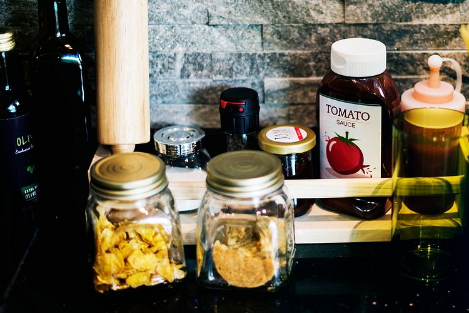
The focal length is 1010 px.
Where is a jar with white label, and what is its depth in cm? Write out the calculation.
Pixel: (356, 121)
Edges: (355, 215), (358, 37)
Size in the image = √((358 − 355)² + (215 − 37)²) = 178 px
Physical size ≈ 18.4 cm
Depth = focal length × physical size ÷ size in the image = 1010 × 18.4 ÷ 178 = 104.4 cm
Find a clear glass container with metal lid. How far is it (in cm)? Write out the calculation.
Pixel: (245, 223)
Edges: (244, 287), (246, 149)
Size in the image = √((246 − 244)² + (287 − 149)²) = 138 px
Physical size ≈ 13.0 cm
Depth = focal length × physical size ÷ size in the image = 1010 × 13.0 ÷ 138 = 95.1 cm
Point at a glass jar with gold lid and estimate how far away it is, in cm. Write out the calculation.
Pixel: (133, 223)
Edges: (124, 153), (142, 286)
Size in the image = √((142 − 124)² + (286 − 153)²) = 134 px
Physical size ≈ 12.5 cm
Depth = focal length × physical size ÷ size in the image = 1010 × 12.5 ÷ 134 = 94.2 cm
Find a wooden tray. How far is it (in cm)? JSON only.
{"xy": [335, 221], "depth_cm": 104.7}
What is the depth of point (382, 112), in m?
1.040
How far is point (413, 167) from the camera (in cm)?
97.6
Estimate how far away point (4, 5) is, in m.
1.140
